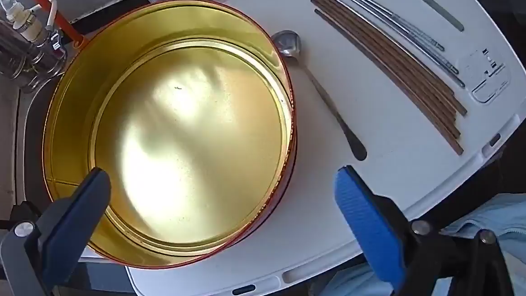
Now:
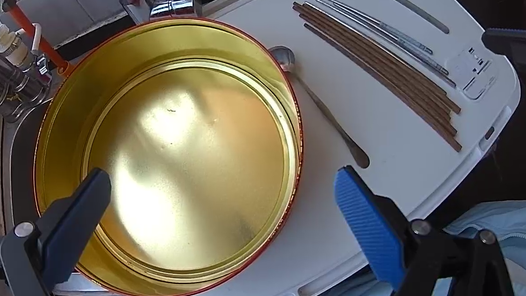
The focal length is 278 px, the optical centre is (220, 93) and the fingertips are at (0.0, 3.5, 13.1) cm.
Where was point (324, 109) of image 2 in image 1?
[326, 97]
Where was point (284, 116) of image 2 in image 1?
[285, 99]
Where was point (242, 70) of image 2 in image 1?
[248, 52]
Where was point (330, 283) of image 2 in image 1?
[317, 270]
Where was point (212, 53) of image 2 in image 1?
[220, 33]
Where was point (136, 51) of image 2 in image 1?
[146, 30]
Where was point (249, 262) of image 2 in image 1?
[236, 241]
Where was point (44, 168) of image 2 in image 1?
[53, 138]
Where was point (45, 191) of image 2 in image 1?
[54, 160]
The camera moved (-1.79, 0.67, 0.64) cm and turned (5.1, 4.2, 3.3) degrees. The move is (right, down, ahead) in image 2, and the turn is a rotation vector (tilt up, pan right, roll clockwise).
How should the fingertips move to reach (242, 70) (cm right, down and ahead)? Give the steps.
In image 1: (248, 52)
Lens distortion: small
Without the rotation = (248, 52) rotated by (-5.1, -4.2, -3.3) degrees = (226, 76)
Parallax in x = 226 - 242 = -16 px
Pixels from centre = 226 - 220 = 6 px
Depth = (focal length · move right - pixels from centre · move ahead) / parallax = (278 · (-1.79) - 6 · 0.64) / (-16) = (-497.62 - 3.84) / (-16) = -501.46 / (-16) = 31.3 cm
Right of the camera = (x - centre x) · depth / focal length = (242 - 220) · 31.3 / 278 = 2.5 cm
Down from the camera = (y - centre y) · depth / focal length = (70 - 93) · 31.3 / 278 = -2.6 cm
Offset = (right, down, depth) - fingertips = (2.5, -2.6, 31.3) - (0.0, 3.5, 13.1) = (2.5, -6.1, 18.2) cm
Would the fingertips close on that exact spot? no
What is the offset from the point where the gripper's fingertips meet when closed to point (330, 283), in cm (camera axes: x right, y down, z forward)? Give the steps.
In image 1: (317, 270)
Lens distortion: too large to triangulate
Estimated depth ≈ 20.8 cm
Right of the camera ≈ 10.7 cm
Down from the camera ≈ 18.4 cm
Offset = (right, down, depth) - fingertips = (10.7, 18.4, 20.8) - (0.0, 3.5, 13.1) = (10.7, 14.9, 7.7) cm
Would the fingertips close on that exact spot? no
